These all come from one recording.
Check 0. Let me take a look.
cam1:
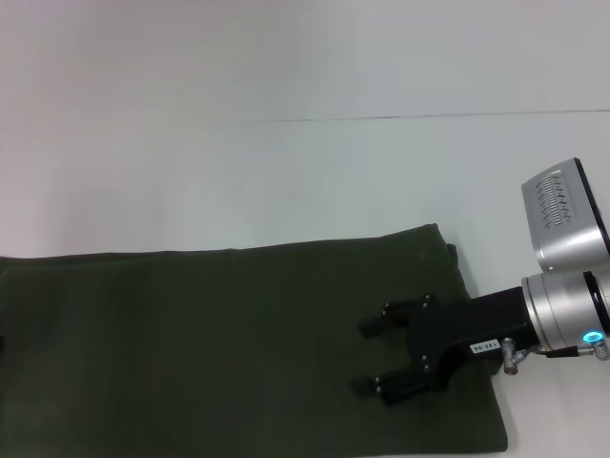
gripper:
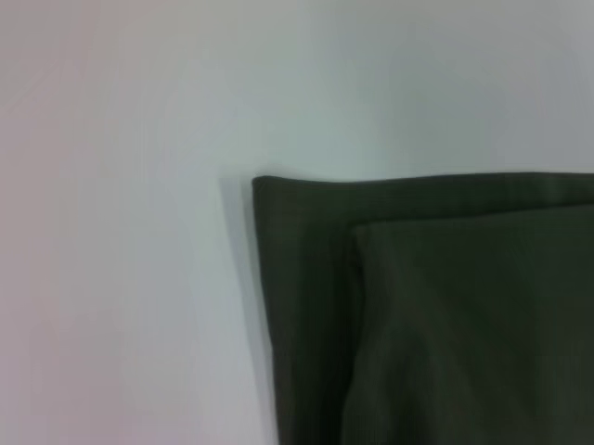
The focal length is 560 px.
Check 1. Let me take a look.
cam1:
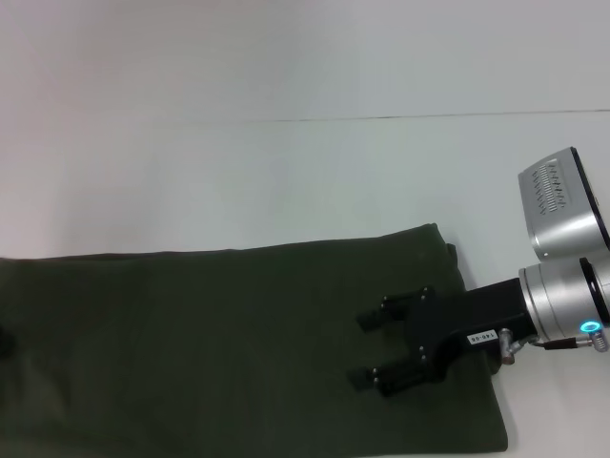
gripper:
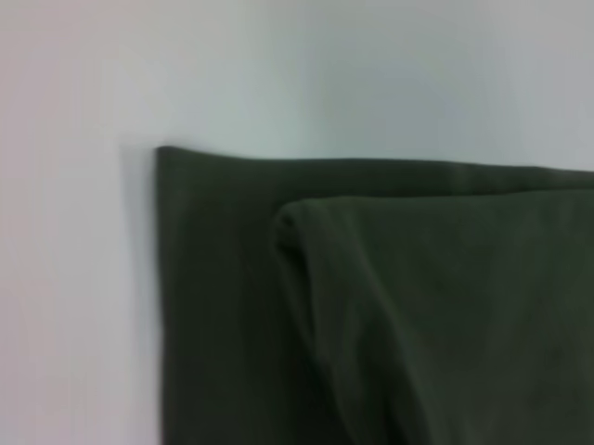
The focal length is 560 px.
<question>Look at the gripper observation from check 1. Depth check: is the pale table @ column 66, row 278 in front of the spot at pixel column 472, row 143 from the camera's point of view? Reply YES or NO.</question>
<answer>YES</answer>
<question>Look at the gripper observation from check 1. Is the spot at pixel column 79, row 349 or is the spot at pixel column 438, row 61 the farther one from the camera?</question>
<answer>the spot at pixel column 438, row 61</answer>
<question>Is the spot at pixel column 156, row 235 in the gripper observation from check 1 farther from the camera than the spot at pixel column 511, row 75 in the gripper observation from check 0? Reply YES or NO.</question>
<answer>NO</answer>
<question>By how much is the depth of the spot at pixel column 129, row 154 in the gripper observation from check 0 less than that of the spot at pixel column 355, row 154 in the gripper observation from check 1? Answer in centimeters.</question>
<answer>3.6 centimetres</answer>
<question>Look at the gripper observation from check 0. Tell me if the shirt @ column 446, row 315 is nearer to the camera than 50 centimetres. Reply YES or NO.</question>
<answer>YES</answer>
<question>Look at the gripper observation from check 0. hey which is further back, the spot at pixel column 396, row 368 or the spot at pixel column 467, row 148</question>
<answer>the spot at pixel column 467, row 148</answer>
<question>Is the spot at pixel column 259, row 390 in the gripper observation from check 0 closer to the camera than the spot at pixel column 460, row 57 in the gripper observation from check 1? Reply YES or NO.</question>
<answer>YES</answer>
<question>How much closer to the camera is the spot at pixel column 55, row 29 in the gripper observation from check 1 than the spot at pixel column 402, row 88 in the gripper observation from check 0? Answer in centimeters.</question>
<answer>5.1 centimetres</answer>
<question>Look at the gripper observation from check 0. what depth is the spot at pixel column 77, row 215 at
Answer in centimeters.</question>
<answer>about 20.6 centimetres</answer>
